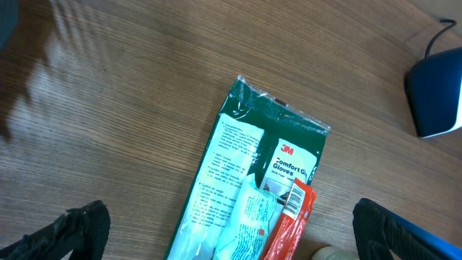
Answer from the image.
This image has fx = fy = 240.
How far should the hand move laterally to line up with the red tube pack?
52 mm right
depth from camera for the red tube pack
around 218 mm
